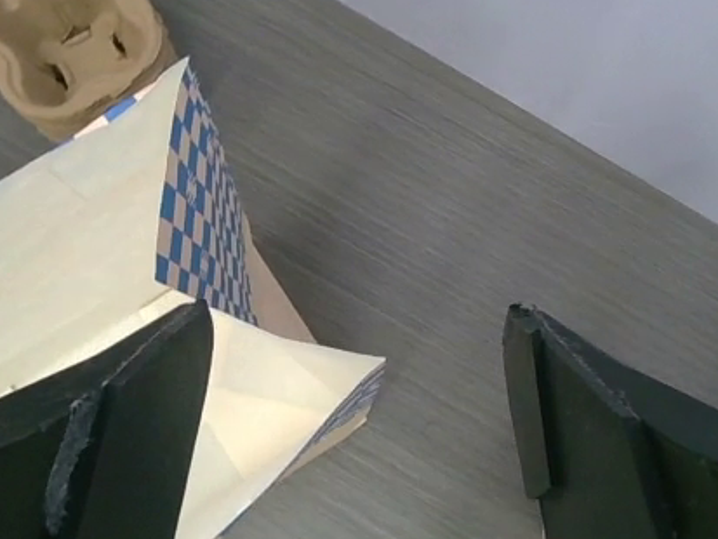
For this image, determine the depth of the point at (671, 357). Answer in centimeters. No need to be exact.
50
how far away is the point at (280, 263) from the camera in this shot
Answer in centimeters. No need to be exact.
49
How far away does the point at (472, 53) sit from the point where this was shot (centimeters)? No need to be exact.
51
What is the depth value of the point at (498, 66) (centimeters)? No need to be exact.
50
